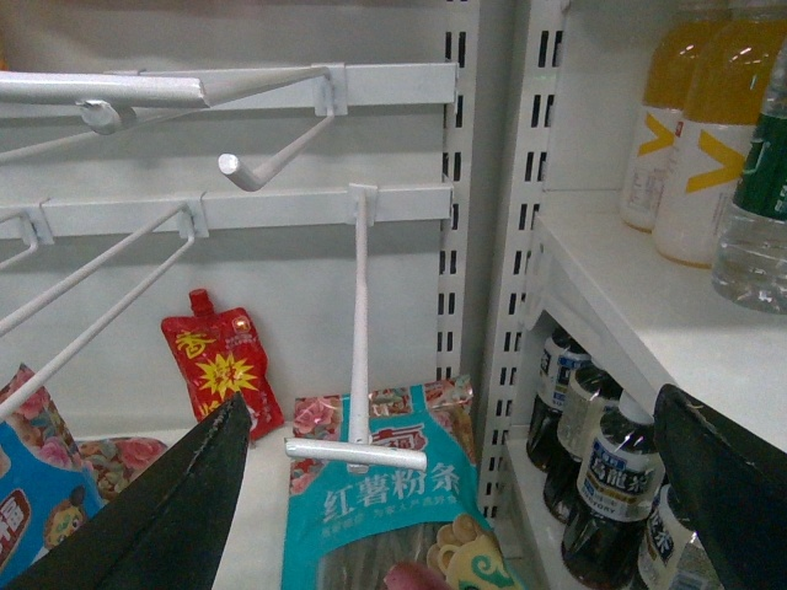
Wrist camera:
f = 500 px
For the hand to aim right at the teal noodle packet near <357, 525>, up or down according to its camera? down
If the end effector should aim straight at the teal snack bag near <51, 497>, what in-plane move is needed? left 9.4 inches; down 7.8 inches
how far ahead of the gripper tips is the teal snack bag near <51, 497> along its axis approximately 5.5 inches
